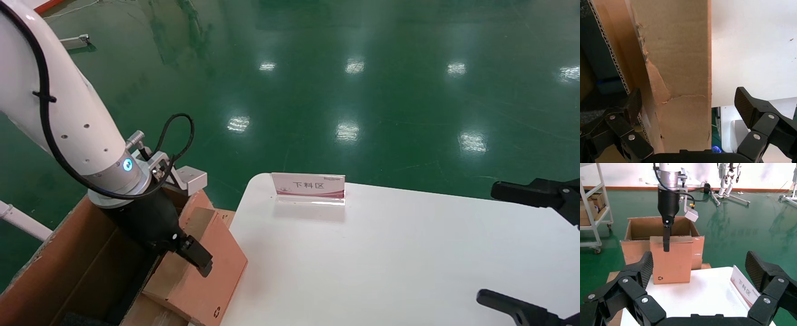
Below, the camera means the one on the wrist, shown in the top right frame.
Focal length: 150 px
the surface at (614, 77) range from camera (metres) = 0.483
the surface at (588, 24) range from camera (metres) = 0.393
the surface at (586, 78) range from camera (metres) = 0.455
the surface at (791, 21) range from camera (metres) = 0.325
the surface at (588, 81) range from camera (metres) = 0.463
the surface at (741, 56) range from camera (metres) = 0.362
